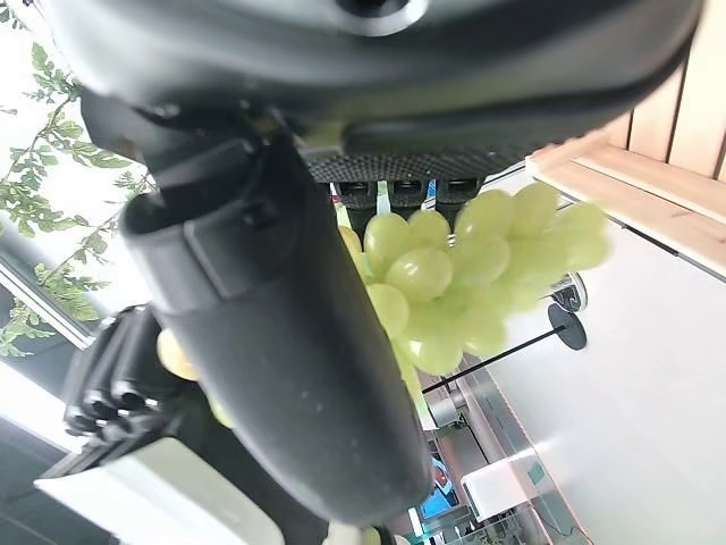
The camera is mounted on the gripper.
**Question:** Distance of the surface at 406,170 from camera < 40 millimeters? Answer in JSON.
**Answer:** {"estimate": false}

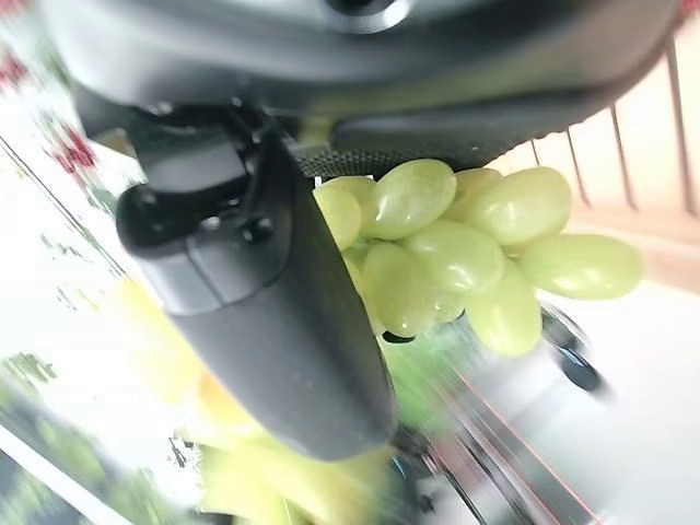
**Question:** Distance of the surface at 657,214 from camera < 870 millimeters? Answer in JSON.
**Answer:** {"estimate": true}

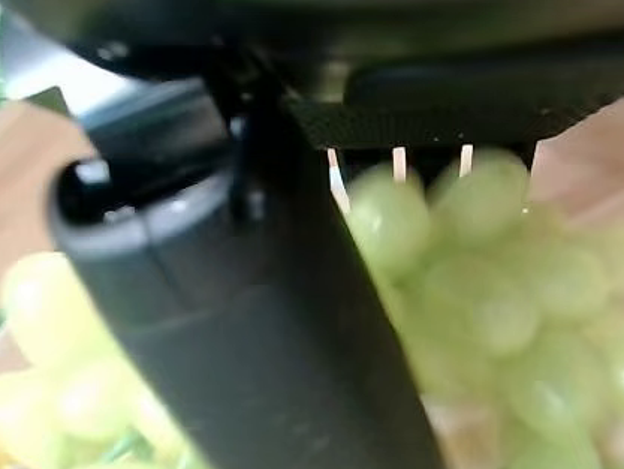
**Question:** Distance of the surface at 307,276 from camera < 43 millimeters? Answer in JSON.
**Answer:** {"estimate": false}

